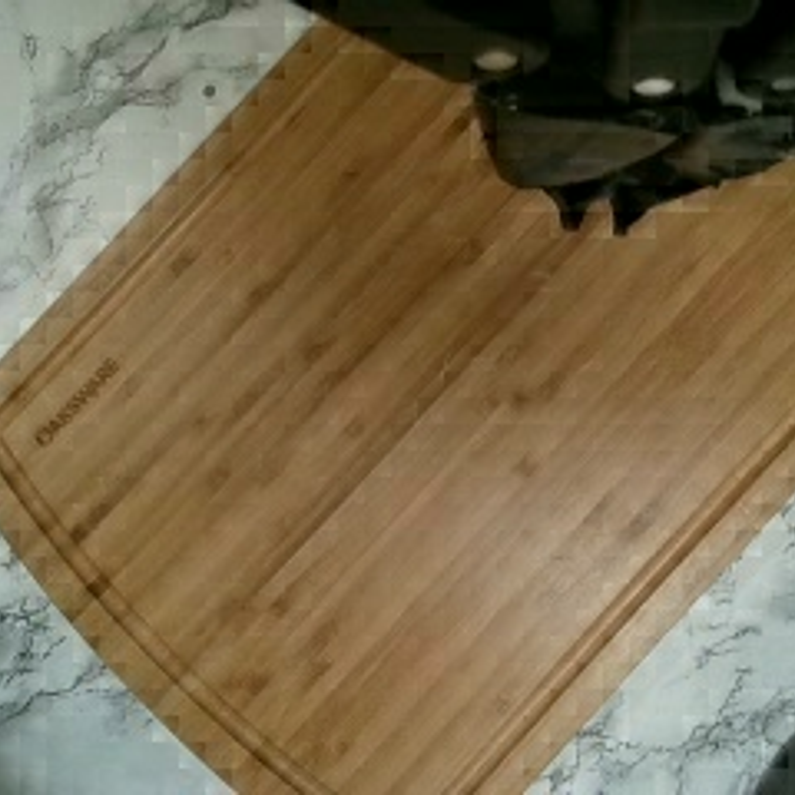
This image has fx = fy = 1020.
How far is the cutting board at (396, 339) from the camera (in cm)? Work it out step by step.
Actual size ≈ 29.0 cm
Edge pixels: (195, 157), (687, 601)
Size in pixels = sqrt((687 - 195)^2 + (601 - 157)^2) = 663 px
Distance from the camera = focal length * actual size / size in pixels = 1020 * 29.0 / 663 = 44.6 cm
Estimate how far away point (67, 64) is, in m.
0.487
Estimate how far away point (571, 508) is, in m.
0.432
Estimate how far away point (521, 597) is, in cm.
43.0
